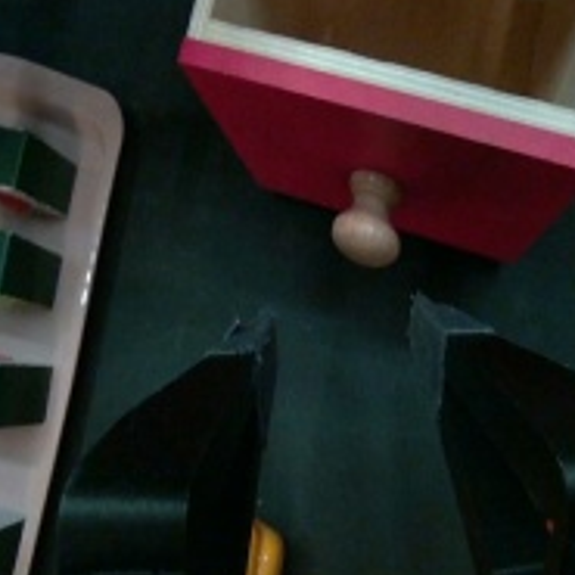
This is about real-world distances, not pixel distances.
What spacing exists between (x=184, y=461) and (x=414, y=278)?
0.157 m

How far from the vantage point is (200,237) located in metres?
0.235

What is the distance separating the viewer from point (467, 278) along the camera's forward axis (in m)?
0.211

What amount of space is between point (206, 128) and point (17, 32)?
116 millimetres

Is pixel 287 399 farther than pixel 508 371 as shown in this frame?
Yes

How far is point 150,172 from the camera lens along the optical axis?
244 millimetres

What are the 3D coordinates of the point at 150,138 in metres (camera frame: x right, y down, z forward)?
(-0.068, -0.056, 0.246)

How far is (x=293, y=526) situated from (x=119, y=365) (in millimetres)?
99

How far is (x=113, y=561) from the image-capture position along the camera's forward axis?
0.239 ft

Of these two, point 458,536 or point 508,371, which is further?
point 458,536

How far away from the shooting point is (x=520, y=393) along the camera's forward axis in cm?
8.7

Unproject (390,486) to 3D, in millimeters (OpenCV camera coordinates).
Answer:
(43, 63, 204)

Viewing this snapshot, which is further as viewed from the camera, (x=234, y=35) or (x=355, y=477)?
(x=355, y=477)

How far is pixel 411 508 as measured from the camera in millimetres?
202

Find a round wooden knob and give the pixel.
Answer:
(368, 231)

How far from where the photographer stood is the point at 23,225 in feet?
0.813

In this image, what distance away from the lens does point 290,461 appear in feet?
0.709

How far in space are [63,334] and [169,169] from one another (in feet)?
0.251
